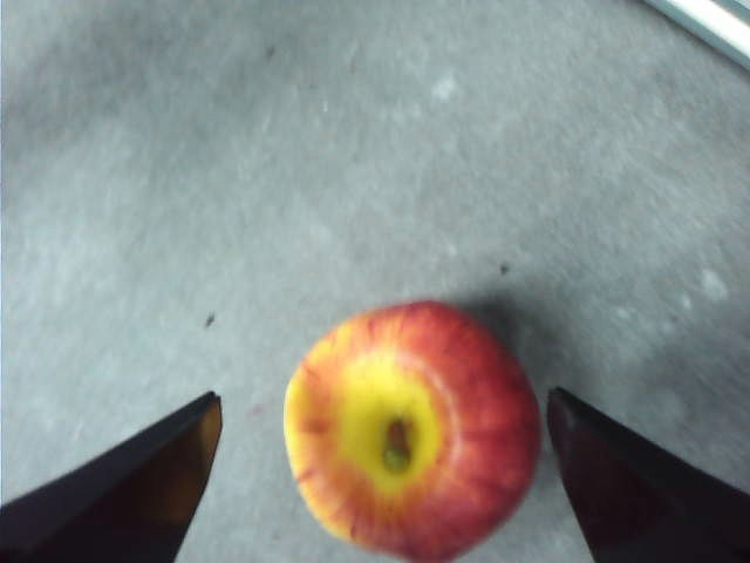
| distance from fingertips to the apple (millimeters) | 11 |
